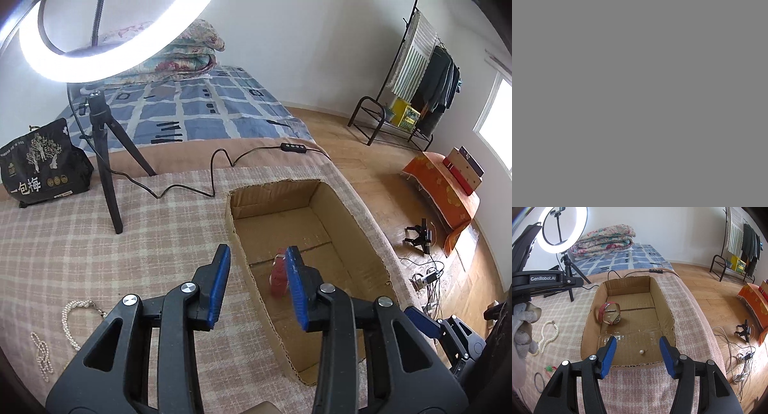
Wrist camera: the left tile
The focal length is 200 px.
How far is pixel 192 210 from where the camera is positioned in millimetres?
297

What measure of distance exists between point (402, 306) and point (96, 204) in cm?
56.4

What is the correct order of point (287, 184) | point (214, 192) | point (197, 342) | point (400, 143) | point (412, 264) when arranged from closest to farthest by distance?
point (197, 342)
point (287, 184)
point (214, 192)
point (412, 264)
point (400, 143)

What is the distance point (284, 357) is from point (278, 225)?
202 mm

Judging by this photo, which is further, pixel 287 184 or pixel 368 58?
pixel 368 58

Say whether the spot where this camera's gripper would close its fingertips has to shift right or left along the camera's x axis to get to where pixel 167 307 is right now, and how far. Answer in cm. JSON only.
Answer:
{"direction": "left", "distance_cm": 3.2}

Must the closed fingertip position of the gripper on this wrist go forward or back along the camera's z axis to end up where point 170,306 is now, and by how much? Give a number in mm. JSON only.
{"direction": "back", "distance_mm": 72}

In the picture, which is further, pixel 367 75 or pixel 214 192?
pixel 367 75

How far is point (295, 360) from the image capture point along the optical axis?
17.5 cm

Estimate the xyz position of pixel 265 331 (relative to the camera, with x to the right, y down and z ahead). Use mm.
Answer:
(10, 156, 198)

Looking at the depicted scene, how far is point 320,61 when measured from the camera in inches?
50.54

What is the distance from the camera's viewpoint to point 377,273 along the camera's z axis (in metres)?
0.23

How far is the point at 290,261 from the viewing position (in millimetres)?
103

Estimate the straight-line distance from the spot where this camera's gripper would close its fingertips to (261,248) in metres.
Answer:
0.15

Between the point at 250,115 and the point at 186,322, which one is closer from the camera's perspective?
the point at 186,322

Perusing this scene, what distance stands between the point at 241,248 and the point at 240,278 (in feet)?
0.21

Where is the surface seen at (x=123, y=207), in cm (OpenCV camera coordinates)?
(-21.7, 1.1, 26.8)

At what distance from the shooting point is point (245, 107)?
653mm

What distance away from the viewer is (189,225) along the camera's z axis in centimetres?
27.9

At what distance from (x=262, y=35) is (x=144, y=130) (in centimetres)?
120.8

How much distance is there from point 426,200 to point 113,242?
1851 mm

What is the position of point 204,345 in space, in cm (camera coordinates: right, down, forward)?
(-6.1, 16.6, 17.5)

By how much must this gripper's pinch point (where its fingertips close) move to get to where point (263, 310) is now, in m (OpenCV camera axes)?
(0.007, 0.070, 0.039)

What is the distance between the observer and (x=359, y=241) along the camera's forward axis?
25.9 cm

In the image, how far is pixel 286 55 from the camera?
1.20 metres

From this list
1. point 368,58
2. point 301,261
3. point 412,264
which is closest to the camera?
point 301,261

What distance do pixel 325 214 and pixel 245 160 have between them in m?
0.20
